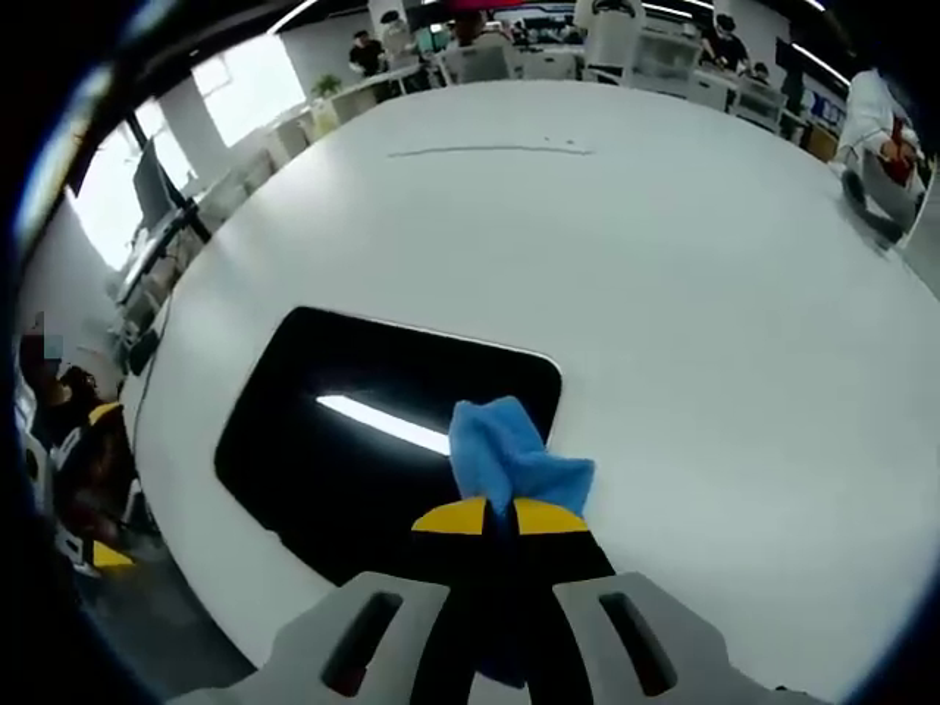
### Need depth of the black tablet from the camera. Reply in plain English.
Estimated at 16.2 centimeters.

